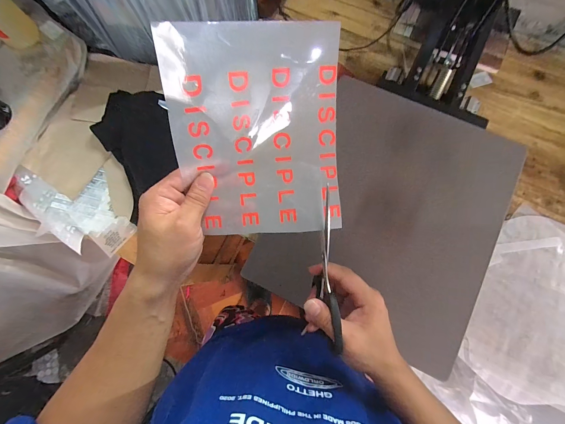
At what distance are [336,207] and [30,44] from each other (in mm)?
932

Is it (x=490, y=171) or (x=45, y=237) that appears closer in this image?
(x=490, y=171)

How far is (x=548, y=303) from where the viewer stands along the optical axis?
21.98 inches

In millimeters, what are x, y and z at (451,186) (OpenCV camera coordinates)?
(312, -47, 476)

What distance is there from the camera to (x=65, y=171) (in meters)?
0.741

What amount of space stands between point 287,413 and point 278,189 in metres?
0.214

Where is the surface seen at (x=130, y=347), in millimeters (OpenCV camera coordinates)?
(-150, 134, 254)

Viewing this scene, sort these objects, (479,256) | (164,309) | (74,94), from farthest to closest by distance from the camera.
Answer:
(74,94)
(479,256)
(164,309)

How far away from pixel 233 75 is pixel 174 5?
525mm

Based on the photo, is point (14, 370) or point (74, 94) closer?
point (74, 94)

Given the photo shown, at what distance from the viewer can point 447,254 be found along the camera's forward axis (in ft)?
1.493

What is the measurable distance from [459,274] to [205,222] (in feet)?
1.430

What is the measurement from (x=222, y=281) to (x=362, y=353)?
1146 mm

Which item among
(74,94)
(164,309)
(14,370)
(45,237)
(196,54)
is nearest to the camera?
(196,54)

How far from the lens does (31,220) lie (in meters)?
0.802

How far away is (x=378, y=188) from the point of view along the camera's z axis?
1.594 feet

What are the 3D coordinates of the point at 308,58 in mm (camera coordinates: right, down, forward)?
(23, -140, 235)

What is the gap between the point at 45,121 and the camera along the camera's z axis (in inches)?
29.03

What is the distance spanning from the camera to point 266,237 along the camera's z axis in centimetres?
47.0

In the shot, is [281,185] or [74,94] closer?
[281,185]

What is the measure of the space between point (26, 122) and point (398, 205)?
962 mm

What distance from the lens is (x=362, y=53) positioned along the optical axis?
696 mm

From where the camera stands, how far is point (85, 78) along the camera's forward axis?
0.769 metres
